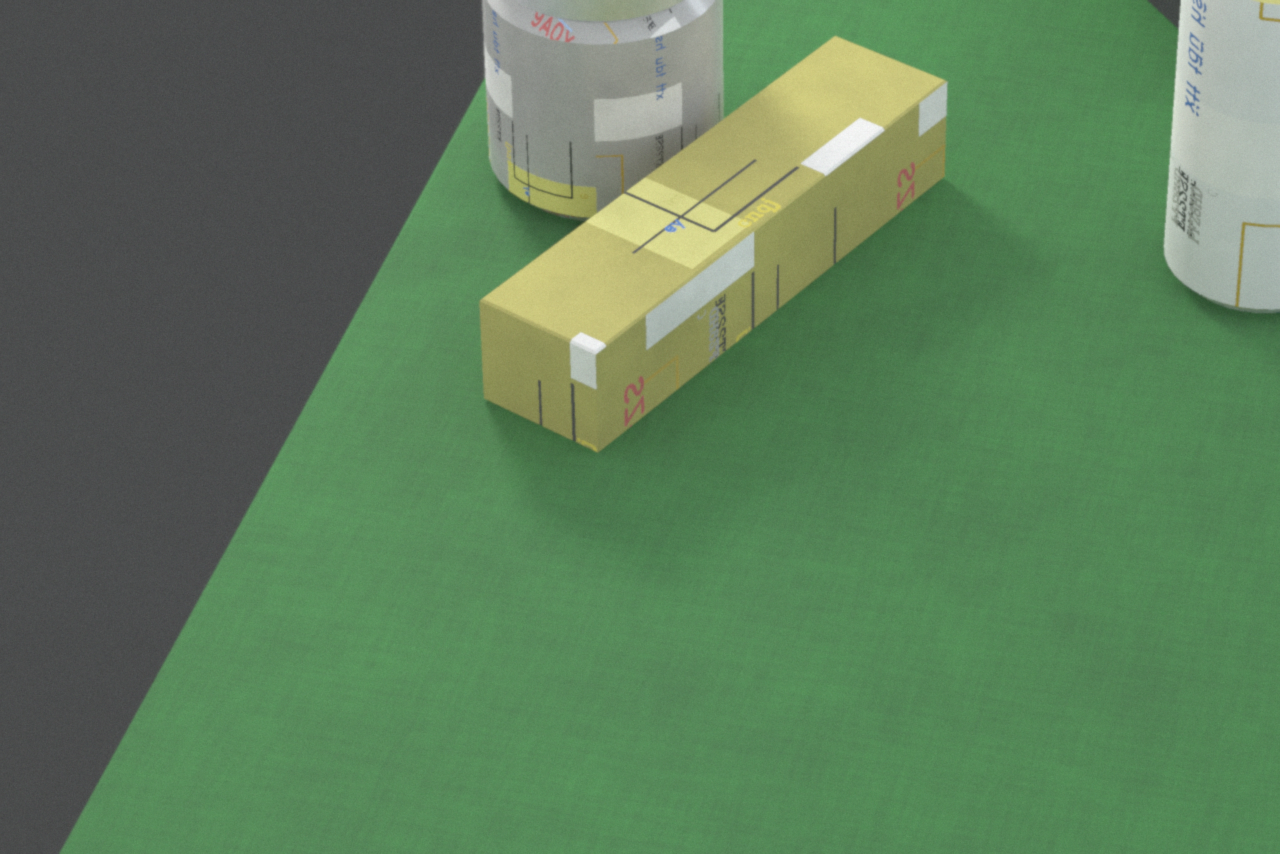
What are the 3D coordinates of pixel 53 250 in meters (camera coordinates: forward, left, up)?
(3.144, 0.411, 0.124)

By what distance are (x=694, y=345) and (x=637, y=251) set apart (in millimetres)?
36

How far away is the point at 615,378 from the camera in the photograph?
1423 millimetres

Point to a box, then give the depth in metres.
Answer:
[712,243], 1.452 metres

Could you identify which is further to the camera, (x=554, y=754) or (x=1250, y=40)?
(x=1250, y=40)

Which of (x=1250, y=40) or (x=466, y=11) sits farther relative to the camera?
(x=466, y=11)

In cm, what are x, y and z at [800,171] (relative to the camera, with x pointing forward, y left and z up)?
(148.3, -5.3, 8.4)

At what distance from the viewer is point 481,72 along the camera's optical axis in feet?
10.872

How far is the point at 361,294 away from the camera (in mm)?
3097

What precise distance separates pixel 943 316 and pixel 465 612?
0.702 feet

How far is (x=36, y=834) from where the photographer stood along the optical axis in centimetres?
267.3

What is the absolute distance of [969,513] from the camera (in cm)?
140.5

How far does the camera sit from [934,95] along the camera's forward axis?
1.522 meters

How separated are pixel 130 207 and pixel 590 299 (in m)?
1.793

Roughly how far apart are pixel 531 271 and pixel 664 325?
0.153 feet

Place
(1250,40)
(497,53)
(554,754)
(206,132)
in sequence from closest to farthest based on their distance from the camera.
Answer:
(554,754) → (1250,40) → (497,53) → (206,132)

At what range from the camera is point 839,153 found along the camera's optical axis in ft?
4.893

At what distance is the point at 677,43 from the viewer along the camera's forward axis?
58.71 inches
